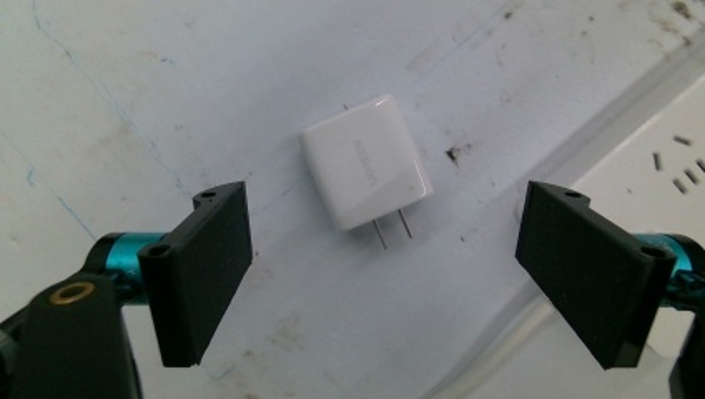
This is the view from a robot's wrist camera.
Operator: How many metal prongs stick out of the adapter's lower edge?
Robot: Two
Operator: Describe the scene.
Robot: A small white plug adapter with two metal prongs lies on a scuffed, pale surface with blue marks and dark specks. Black gripper jaws with teal parts reach in from both sides. Part of a white power strip with dark slots is visible at the right.
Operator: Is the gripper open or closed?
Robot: Open
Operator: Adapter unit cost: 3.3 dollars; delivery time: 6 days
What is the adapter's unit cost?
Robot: The adapter's unit cost is 3.3 dollars.
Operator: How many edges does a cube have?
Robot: Twelve edges
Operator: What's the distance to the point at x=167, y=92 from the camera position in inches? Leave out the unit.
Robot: 7.2
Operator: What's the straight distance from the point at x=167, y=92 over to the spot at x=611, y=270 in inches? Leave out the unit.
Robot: 7.7
